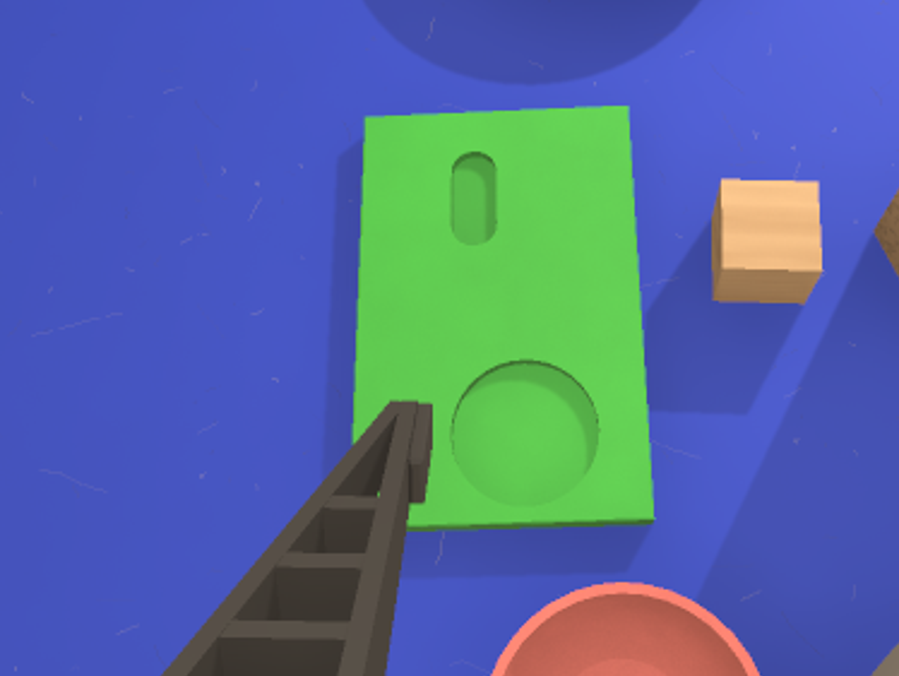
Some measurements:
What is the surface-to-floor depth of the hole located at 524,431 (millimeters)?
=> 5 mm.
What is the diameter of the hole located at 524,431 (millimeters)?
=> 48 mm.
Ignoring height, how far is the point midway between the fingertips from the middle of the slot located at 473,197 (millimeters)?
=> 139 mm.
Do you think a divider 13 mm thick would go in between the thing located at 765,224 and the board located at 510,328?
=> Yes.
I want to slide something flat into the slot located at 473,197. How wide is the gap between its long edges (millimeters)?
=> 16 mm.
